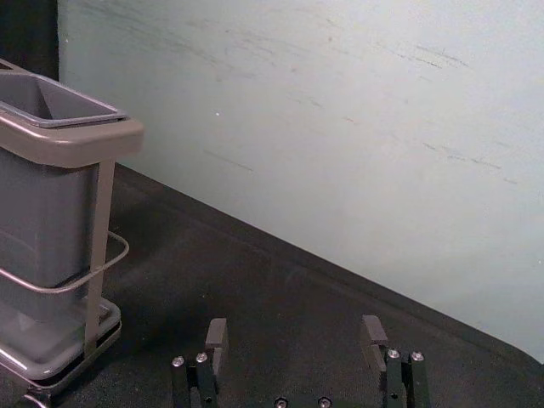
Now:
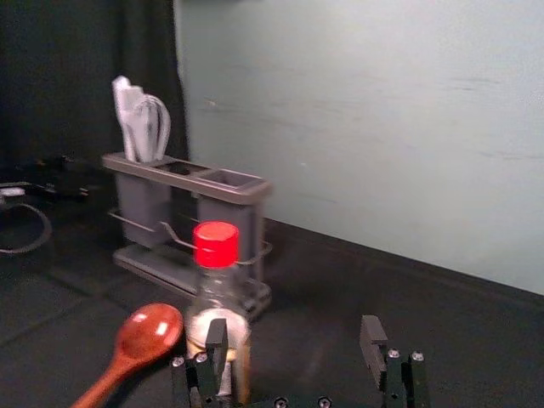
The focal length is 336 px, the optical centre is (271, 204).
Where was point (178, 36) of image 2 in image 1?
out of view
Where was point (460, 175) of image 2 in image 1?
[397, 165]
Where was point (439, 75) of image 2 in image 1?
[405, 37]
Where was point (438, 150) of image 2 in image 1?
[381, 130]
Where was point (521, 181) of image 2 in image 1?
[457, 184]
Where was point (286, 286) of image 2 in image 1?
[158, 304]
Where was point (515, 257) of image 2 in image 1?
[429, 263]
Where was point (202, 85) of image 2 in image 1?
out of view
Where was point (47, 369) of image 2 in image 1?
out of view
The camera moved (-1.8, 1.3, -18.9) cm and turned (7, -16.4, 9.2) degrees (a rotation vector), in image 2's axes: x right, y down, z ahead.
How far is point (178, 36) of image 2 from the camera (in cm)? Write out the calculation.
Match in image 1: out of view, so can't triangulate
Depth by eye ≈ 100.0 cm
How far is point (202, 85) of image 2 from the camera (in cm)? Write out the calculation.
Match in image 1: out of view, so can't triangulate
Depth by eye ≈ 102.3 cm
